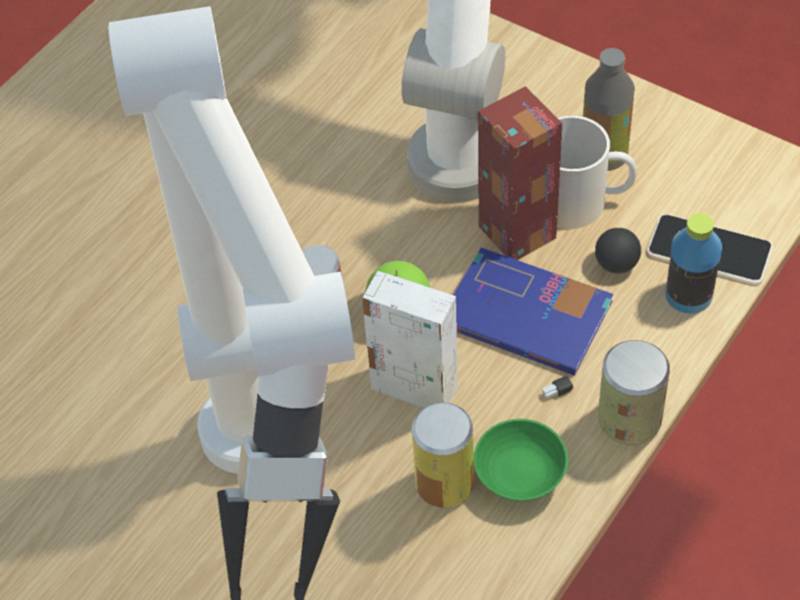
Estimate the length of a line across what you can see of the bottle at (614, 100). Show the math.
Actual size ≈ 6.0 cm
Edges: (584, 97), (633, 102)
Size in the image = √((633 − 584)² + (102 − 97)²) = 49 px
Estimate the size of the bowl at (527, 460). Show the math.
Actual size ≈ 10.4 cm
Edges: (474, 460), (567, 460)
Size in the image = 567 − 474 = 93 px
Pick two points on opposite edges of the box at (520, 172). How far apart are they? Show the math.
Actual size ≈ 9.8 cm
Edges: (478, 172), (559, 172)
Size in the image = 559 − 478 = 81 px
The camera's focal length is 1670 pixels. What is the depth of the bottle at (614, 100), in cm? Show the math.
Depth = focal length × actual size / size in the image = 1670 × 6.0 / 49 = 204.5 cm
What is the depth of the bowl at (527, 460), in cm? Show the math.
Depth = focal length × actual size / size in the image = 1670 × 10.4 / 93 = 186.8 cm
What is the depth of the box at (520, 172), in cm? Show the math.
Depth = focal length × actual size / size in the image = 1670 × 9.8 / 81 = 202.0 cm
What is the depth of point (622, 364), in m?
1.841
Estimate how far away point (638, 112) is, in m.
2.211
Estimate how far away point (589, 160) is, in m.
2.111
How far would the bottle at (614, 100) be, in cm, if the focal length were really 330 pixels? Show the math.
Depth = focal length × actual size / size in the image = 330 × 6.0 / 49 = 40.4 cm
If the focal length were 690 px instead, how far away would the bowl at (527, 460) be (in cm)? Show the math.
Depth = focal length × actual size / size in the image = 690 × 10.4 / 93 = 77.2 cm
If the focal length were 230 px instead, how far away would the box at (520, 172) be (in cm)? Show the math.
Depth = focal length × actual size / size in the image = 230 × 9.8 / 81 = 27.8 cm
